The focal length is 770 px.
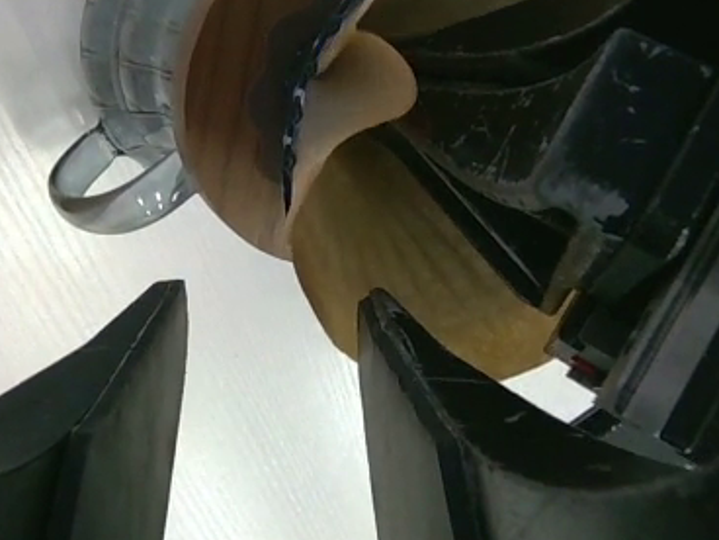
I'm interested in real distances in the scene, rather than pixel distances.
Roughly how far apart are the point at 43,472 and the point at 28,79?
0.749 feet

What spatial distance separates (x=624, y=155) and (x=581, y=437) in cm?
3.1

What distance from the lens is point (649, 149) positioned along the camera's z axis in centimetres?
8.6

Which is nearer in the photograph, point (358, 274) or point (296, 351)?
point (358, 274)

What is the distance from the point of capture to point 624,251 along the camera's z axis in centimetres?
9.3

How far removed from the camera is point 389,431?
0.113 metres

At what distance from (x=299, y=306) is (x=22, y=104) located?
157 mm

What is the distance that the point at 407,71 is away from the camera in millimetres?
138

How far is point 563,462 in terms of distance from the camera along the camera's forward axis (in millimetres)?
71

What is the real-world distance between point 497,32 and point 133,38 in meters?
0.136

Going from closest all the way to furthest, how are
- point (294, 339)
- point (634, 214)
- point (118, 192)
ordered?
point (634, 214)
point (118, 192)
point (294, 339)

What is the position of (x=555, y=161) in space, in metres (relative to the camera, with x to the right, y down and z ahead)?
(0.022, -0.012, 0.088)

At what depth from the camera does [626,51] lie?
0.087m

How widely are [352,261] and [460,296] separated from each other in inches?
1.14

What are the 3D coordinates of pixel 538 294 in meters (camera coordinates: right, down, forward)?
(0.037, 0.005, 0.166)

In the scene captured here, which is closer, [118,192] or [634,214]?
[634,214]

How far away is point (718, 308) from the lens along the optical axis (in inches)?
3.48

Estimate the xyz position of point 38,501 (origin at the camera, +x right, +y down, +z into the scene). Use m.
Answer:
(-0.026, 0.018, 0.059)

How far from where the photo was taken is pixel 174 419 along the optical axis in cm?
13.6

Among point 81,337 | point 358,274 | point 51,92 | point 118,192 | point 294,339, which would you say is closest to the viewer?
point 358,274

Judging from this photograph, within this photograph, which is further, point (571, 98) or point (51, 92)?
point (51, 92)

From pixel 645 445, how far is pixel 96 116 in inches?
9.23

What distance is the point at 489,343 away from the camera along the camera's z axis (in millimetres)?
193
